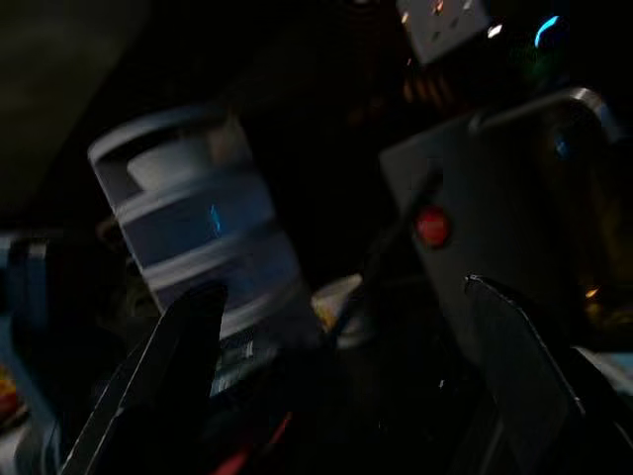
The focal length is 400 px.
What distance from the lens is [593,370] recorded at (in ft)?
0.230

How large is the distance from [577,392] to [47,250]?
0.196 metres

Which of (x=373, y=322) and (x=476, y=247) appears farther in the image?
(x=373, y=322)

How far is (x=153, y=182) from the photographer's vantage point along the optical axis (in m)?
0.572

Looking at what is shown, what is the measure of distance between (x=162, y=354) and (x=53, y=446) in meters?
0.135

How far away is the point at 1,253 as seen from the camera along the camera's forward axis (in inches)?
6.74

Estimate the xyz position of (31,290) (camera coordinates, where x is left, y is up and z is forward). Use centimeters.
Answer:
(12.4, -2.9, 17.3)

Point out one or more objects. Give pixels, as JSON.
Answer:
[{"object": "pale ribbed container", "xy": [193, 223]}]

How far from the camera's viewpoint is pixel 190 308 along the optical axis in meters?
0.088

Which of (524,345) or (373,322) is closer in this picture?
(524,345)

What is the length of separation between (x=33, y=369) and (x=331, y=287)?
1.687 feet

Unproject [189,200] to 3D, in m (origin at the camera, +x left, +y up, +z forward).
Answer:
(0.182, 0.036, 0.574)

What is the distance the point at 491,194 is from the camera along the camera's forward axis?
34.7 cm

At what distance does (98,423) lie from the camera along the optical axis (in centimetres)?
6.4

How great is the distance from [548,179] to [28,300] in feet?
1.279

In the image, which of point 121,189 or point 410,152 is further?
point 121,189

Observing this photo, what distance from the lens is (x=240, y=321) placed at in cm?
55.0

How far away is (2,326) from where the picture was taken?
0.170 meters
